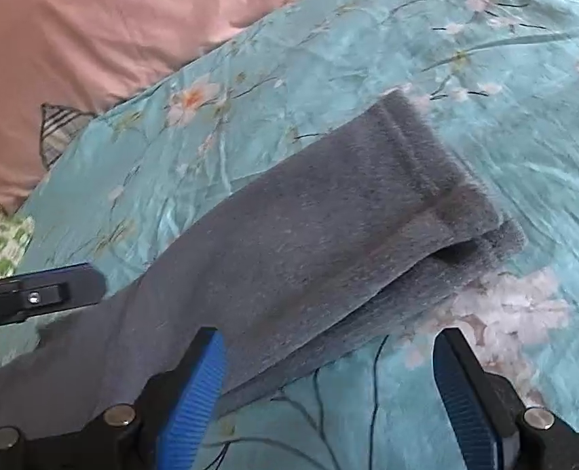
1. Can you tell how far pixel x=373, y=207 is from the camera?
6.5 in.
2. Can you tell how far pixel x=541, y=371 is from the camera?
4.4 in.
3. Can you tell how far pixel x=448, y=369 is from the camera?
3.9 in.
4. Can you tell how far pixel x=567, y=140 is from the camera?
6.1 in.
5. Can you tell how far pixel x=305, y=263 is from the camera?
6.9 in.
